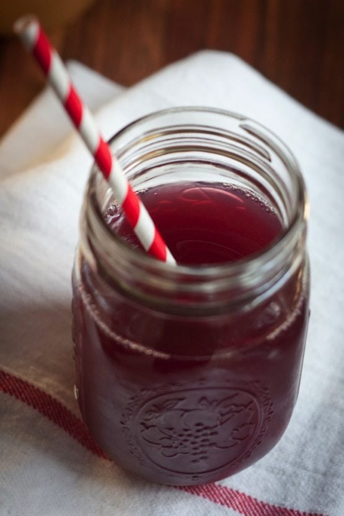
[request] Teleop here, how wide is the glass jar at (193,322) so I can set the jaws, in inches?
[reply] 3 inches
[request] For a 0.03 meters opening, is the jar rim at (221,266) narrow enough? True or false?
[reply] False
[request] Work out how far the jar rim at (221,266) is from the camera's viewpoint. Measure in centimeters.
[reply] 38 centimeters
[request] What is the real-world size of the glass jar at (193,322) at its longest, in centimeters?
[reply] 13 centimeters
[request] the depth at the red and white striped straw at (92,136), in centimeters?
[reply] 38 centimeters
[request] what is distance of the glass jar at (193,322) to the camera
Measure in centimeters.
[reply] 40 centimeters
